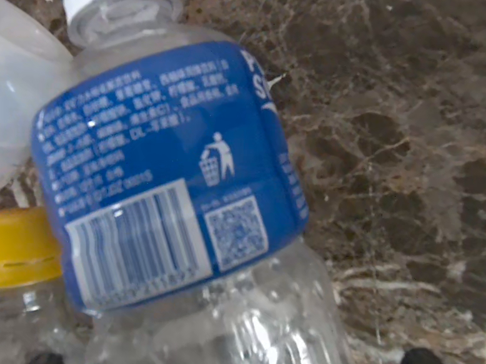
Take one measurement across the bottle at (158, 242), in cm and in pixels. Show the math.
Real span: about 5.6 cm
Edges: (64, 272), (303, 196)
Apparent span = sqrt((303 - 64)^2 + (272 - 196)^2) = 251 px
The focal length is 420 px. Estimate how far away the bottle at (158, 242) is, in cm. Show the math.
Depth = focal length * real span / apparent span = 420 * 5.6 / 251 = 9.4 cm
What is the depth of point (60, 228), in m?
0.094
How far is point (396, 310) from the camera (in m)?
0.137
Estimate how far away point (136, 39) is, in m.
0.102
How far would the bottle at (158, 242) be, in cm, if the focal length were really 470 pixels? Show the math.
Depth = focal length * real span / apparent span = 470 * 5.6 / 251 = 10.5 cm
